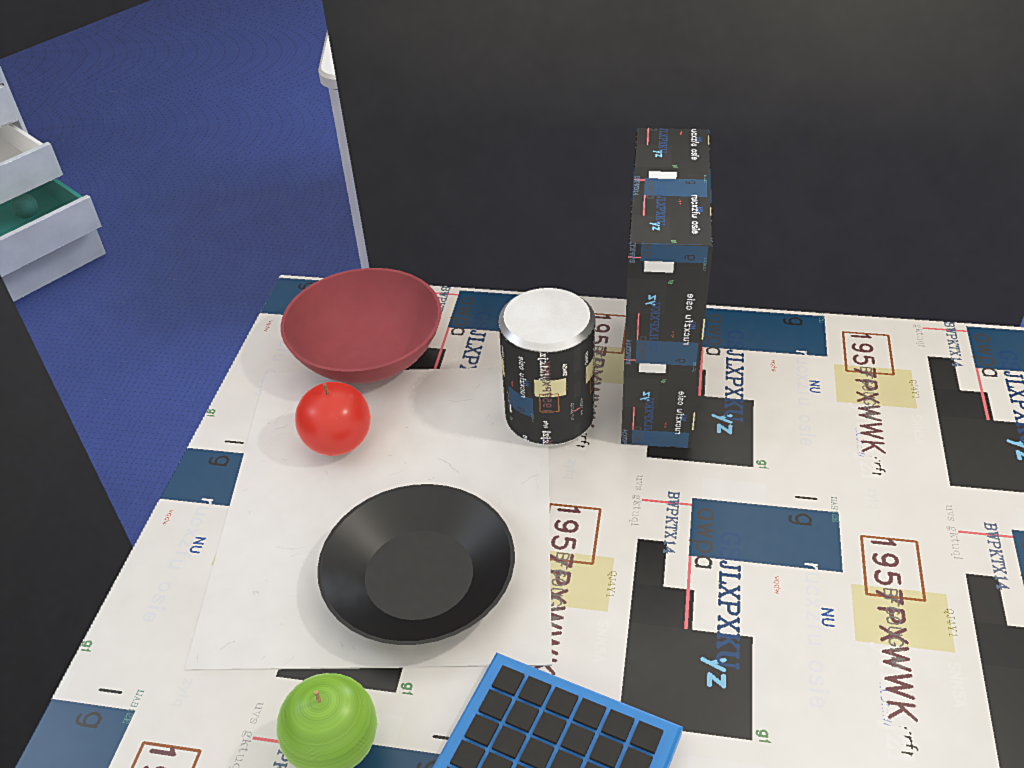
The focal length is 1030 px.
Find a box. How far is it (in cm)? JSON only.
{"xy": [666, 285], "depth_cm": 72.0}
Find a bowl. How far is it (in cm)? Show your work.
Pixel: (361, 324)
Edges: (282, 337), (440, 314)
Span in pixels = sqrt((440 - 282)**2 + (337 - 314)**2) = 160 px
Real span ~ 13.8 cm
Distance = focal length * real span / span in pixels = 1030 * 13.8 / 160 = 88.8 cm
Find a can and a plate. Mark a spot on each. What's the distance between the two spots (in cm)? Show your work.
Can: at (548, 365), depth ~ 77.2 cm
Plate: at (416, 564), depth ~ 75.3 cm
Gap in the image plane ~ 17.5 cm
Depth gap = 77.2 - 75.3 = 1.9 cm
Straight-line distance = sqrt(gap in the image plane**2 + depth gap**2) = sqrt(17.5**2 + 1.9**2) = 17.6 cm
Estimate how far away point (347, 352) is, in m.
0.926
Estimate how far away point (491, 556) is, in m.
0.744
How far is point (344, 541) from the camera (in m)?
0.756
